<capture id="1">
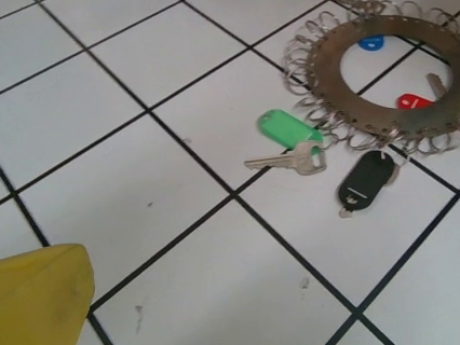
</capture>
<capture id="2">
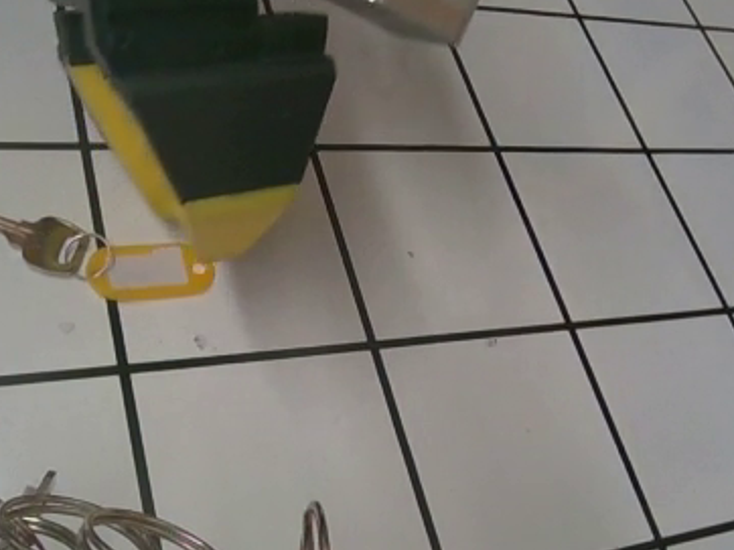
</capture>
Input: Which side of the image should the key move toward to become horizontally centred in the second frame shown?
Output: right
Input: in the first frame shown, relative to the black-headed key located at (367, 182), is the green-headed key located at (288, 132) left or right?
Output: left
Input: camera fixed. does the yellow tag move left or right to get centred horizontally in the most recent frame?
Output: right
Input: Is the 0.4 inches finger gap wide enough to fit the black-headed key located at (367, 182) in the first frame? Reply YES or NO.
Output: NO
